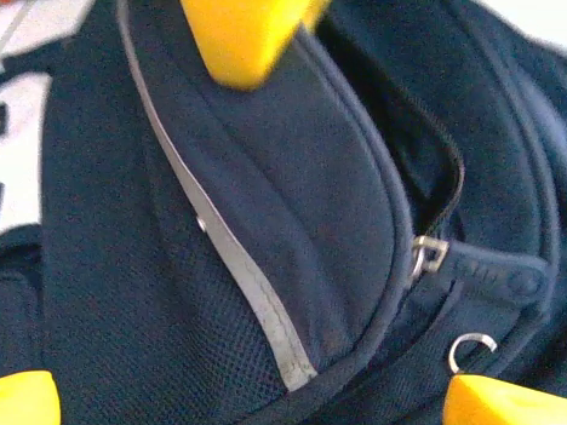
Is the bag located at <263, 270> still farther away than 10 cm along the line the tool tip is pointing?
no

